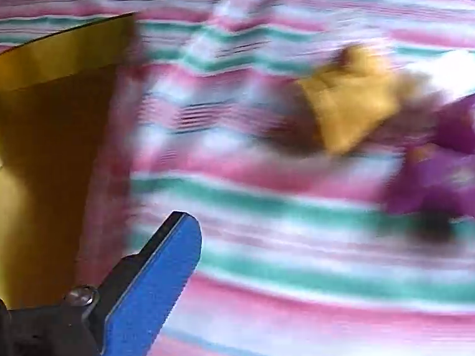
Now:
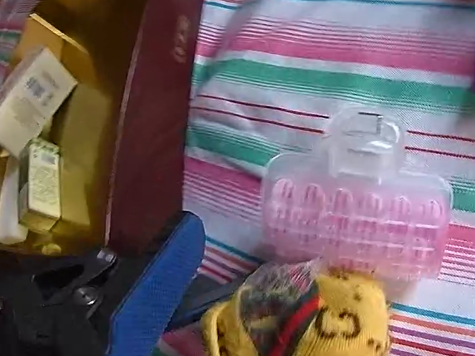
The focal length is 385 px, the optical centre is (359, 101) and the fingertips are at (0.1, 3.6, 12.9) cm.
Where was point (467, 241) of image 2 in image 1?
[385, 318]
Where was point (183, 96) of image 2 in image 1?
[121, 204]
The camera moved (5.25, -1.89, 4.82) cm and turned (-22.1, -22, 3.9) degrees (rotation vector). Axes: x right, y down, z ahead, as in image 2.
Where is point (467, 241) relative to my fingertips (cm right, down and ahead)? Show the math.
In image 1: (385, 318)
Lens distortion: too large to triangulate
Estimated depth: about 14.9 cm
Right of the camera: about 4.5 cm
Down from the camera: about 5.8 cm
From the fingertips = (right, down, depth) - fingertips = (4.5, 5.8, 14.9) - (0.1, 3.6, 12.9) = (4.4, 2.2, 2.0) cm
Is that point where the fingertips would close? no
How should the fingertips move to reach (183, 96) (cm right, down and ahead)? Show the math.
In image 1: (121, 204)
Lens distortion: too large to triangulate
Estimated depth: about 21.9 cm
Right of the camera: about -10.9 cm
Down from the camera: about -0.3 cm
From the fingertips = (right, down, depth) - fingertips = (-10.9, -0.3, 21.9) - (0.1, 3.6, 12.9) = (-11.0, -3.9, 9.0) cm
Is that point where the fingertips would close? no
